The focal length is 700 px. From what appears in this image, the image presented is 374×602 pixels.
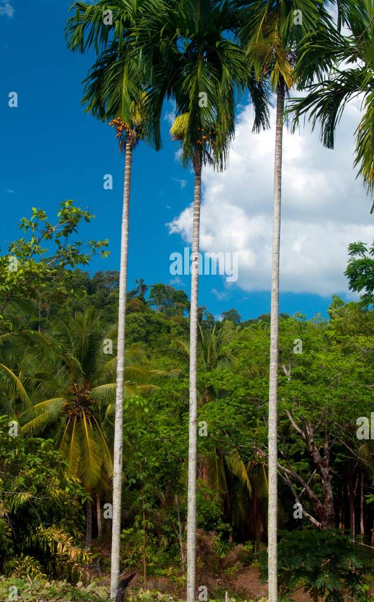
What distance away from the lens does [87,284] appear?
6391 cm

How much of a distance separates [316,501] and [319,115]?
1082cm

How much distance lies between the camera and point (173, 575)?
21315mm

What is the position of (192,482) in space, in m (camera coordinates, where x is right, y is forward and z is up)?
(0.13, 15.23, -3.95)

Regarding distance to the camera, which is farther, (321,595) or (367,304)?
(367,304)

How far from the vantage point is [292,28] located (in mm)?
15679

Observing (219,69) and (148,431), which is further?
(148,431)

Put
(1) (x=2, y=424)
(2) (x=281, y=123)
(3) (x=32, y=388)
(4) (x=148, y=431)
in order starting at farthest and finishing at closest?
(3) (x=32, y=388)
(4) (x=148, y=431)
(2) (x=281, y=123)
(1) (x=2, y=424)

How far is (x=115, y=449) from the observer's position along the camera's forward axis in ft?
54.3

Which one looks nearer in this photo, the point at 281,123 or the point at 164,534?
the point at 281,123

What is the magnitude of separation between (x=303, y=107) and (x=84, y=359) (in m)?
15.3

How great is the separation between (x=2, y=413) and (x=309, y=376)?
13.5m

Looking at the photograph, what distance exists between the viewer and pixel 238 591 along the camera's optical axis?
78.0ft

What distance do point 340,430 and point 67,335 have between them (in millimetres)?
12073

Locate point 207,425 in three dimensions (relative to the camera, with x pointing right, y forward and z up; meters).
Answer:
(0.60, 19.93, -3.53)

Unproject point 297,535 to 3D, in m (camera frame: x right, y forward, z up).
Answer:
(3.03, 19.21, -6.44)

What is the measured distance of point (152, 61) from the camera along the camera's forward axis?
17235mm

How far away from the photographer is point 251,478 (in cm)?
2886

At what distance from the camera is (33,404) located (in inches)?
1128

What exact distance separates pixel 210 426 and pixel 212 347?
1186 cm

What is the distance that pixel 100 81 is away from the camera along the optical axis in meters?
18.4

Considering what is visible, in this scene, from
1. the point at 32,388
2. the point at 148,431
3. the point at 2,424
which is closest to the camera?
the point at 2,424

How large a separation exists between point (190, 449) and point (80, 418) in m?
12.6
